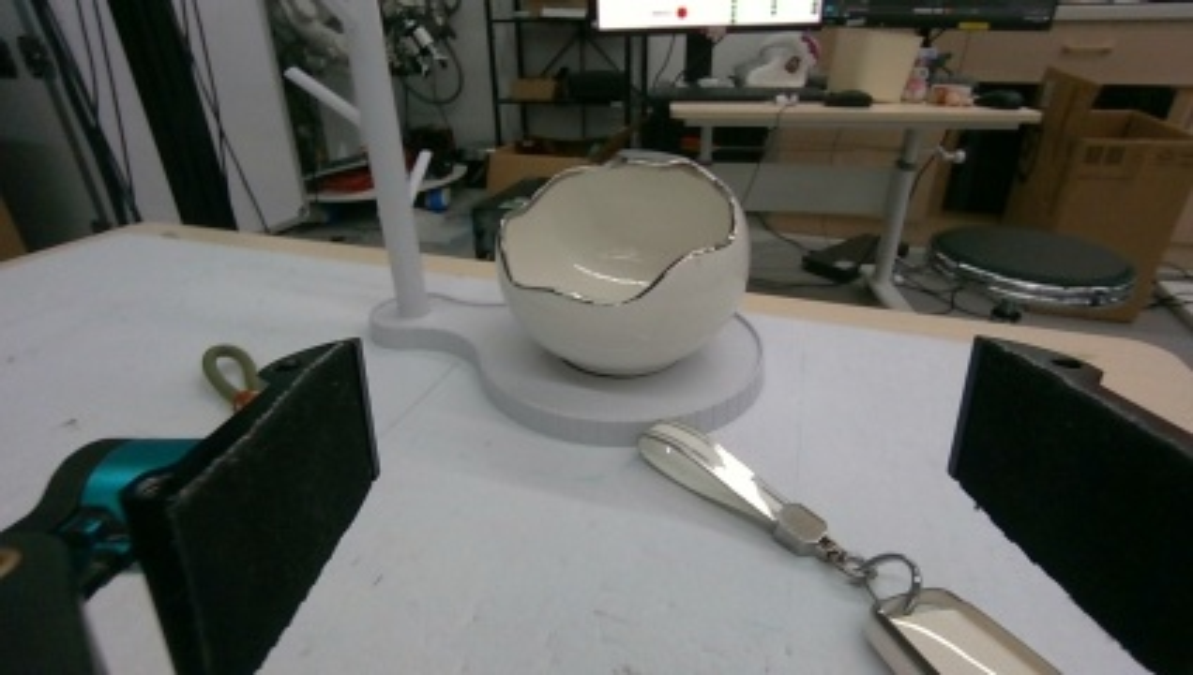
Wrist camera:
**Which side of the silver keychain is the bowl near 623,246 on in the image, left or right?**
Left

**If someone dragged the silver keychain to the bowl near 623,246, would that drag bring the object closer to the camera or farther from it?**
Farther

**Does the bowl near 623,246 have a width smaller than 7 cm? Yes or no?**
No

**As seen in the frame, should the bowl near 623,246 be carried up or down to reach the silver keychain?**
Down

